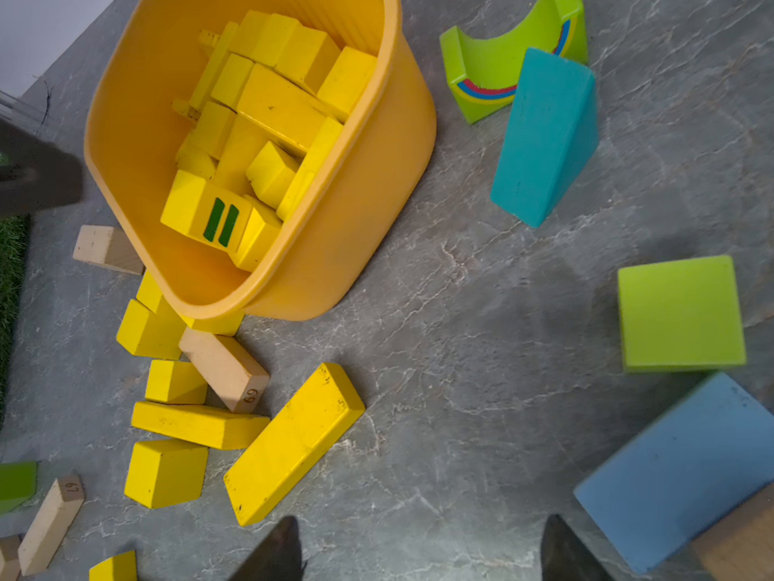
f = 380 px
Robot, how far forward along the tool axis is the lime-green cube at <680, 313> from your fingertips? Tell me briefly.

0.040 m from the fingertips.

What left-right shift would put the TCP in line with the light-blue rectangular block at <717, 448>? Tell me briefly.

0.091 m right, roughly.

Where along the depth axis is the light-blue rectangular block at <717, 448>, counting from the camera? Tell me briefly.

It's 0.114 m away.

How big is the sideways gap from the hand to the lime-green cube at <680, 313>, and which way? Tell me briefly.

I'd say 0.078 m right.

